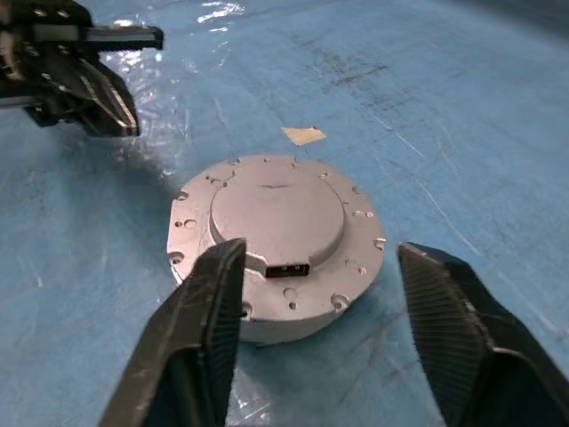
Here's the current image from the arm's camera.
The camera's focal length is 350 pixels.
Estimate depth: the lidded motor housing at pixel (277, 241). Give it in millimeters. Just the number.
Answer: 143
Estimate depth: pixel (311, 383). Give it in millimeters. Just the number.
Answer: 149
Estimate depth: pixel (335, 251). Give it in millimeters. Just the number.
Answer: 150
